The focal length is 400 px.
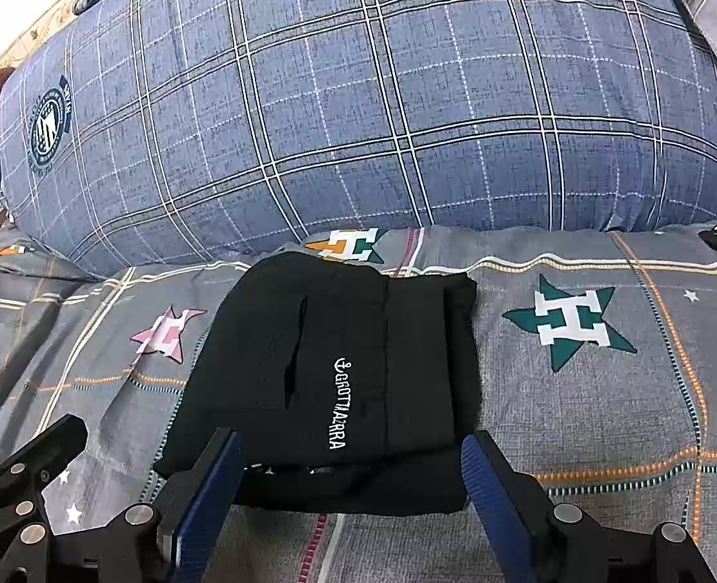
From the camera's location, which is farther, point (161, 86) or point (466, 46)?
point (161, 86)

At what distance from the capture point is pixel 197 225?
0.49 meters

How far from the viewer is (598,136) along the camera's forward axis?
0.35 m

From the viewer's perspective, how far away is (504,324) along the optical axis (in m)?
0.28

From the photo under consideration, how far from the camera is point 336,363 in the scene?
22.9cm

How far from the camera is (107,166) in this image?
476 mm

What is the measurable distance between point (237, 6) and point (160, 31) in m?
0.12

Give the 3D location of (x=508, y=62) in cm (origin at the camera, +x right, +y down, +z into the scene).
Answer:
(15.4, -24.0, 34.3)

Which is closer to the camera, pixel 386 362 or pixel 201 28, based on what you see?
pixel 386 362

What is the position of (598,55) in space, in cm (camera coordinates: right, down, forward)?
(25.6, -26.0, 31.4)

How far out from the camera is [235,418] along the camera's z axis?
21.6 centimetres

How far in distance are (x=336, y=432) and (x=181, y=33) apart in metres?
0.50

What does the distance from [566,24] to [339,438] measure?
0.45 meters

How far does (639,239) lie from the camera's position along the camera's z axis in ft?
1.17

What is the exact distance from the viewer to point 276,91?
0.41 metres

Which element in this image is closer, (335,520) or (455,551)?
(455,551)

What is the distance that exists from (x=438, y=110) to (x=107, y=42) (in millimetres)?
474
